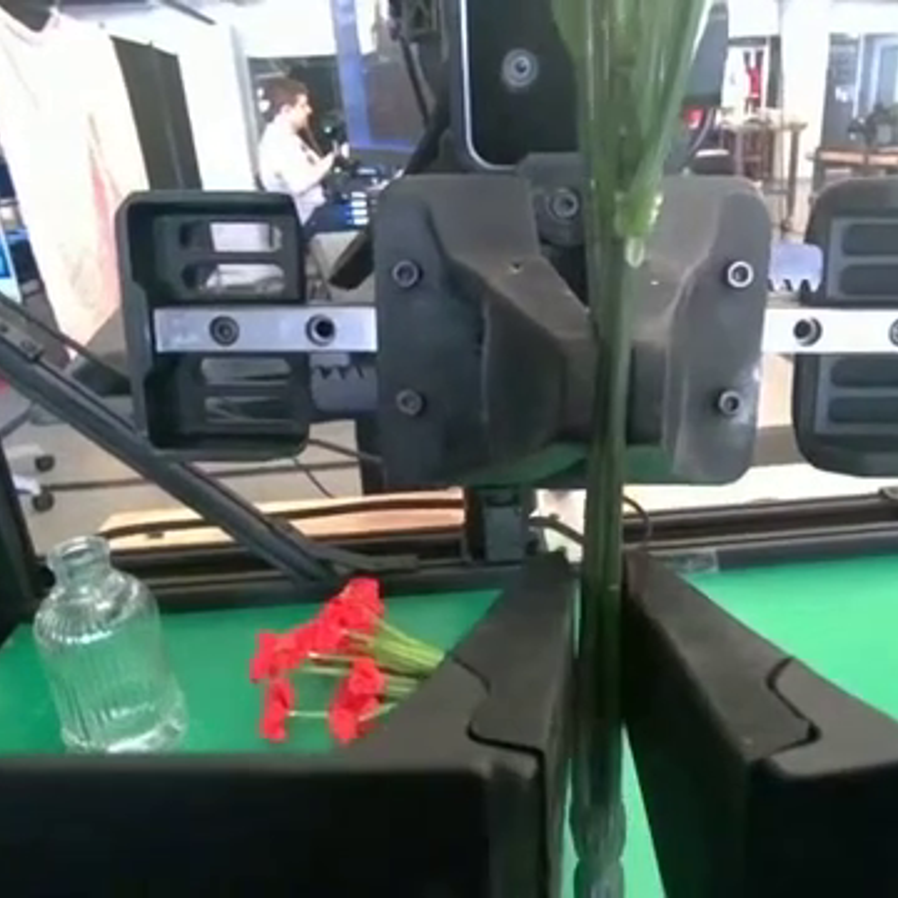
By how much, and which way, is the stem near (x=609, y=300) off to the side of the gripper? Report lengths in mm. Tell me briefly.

Probably 1 millimeter right.

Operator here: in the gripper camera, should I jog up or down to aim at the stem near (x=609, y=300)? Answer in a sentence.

Shift up.

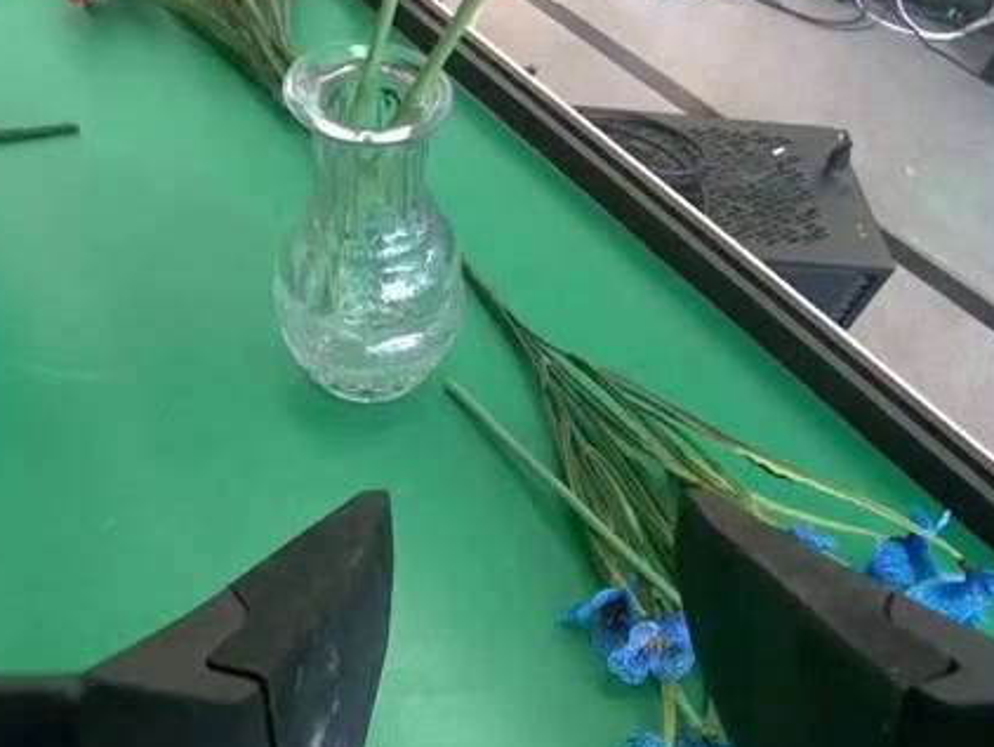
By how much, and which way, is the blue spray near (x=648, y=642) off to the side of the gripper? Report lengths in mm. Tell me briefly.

Probably 49 millimeters right.

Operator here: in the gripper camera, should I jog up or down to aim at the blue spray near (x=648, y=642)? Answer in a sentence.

Shift down.

